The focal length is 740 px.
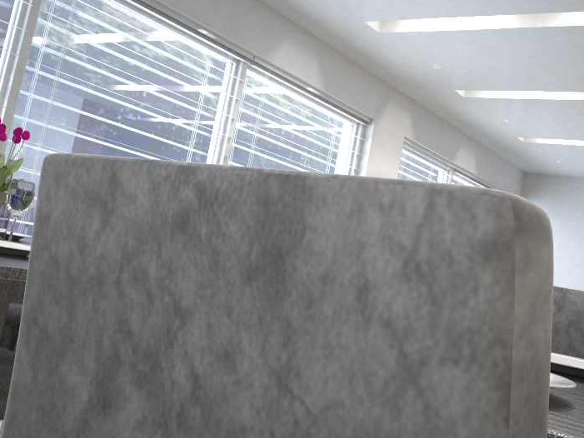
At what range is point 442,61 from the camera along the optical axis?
5.82 meters

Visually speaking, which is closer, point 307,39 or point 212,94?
point 212,94

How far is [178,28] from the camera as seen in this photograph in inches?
186

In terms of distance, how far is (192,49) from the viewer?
492 centimetres

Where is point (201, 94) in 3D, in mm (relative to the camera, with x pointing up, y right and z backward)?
(860, -628, -5037)

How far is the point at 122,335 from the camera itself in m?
0.46

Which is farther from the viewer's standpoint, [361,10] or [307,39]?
[307,39]

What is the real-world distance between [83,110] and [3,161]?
2.67m

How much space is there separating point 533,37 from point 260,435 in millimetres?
5015

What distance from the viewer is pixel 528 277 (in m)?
0.31

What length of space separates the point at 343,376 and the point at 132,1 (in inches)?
168

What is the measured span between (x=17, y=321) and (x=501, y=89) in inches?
210

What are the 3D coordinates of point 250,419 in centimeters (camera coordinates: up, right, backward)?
(-10, -2, -39)

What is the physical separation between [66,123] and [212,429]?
402cm

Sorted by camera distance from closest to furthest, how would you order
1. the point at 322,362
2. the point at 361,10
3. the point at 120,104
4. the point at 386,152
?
the point at 322,362 → the point at 120,104 → the point at 361,10 → the point at 386,152

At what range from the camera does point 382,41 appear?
5.60m

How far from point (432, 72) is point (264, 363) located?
606 cm

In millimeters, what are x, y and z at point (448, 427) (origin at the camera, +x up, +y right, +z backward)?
(-87, 66, -319)

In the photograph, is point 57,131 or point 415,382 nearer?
point 415,382

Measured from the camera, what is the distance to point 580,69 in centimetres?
542

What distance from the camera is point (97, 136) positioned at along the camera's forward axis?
437cm

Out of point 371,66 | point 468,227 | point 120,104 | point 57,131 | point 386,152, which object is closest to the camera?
point 468,227

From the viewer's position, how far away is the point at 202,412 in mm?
415
